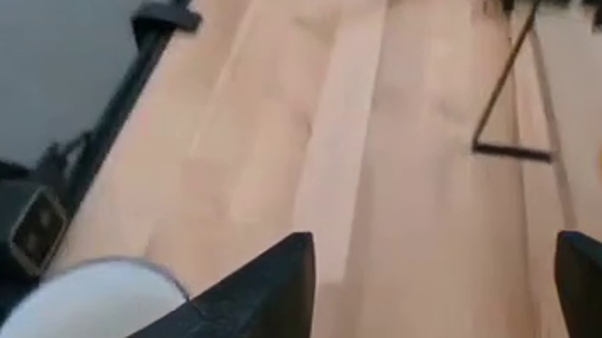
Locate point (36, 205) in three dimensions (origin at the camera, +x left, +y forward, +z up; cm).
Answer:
(16.0, 37.2, -2.2)

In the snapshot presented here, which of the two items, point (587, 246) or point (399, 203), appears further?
point (399, 203)

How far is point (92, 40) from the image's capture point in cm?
173.5

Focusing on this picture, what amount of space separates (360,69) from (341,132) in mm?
83

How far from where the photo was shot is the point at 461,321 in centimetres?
37.8

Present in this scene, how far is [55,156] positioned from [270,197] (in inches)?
5.87

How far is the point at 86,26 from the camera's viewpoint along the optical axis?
177.2 centimetres

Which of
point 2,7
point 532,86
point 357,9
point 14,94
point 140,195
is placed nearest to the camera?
point 140,195

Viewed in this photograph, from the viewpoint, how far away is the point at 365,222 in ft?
1.396

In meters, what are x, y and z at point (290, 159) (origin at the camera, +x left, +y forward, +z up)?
(0.007, 0.461, 0.008)

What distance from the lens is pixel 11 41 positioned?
171.5cm

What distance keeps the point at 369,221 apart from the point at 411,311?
0.254 feet

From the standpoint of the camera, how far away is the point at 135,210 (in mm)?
427

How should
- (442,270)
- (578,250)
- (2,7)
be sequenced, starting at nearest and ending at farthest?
(578,250)
(442,270)
(2,7)

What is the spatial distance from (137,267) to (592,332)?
0.231 m

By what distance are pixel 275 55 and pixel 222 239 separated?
0.201m

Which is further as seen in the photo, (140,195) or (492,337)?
(140,195)

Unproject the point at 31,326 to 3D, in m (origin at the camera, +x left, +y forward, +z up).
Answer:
(0.117, 0.268, -0.070)

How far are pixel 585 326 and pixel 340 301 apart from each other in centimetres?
30.6

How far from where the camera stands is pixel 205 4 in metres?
0.577

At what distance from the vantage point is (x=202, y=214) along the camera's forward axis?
16.84 inches

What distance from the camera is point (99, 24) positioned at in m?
1.775

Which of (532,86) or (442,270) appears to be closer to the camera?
(442,270)
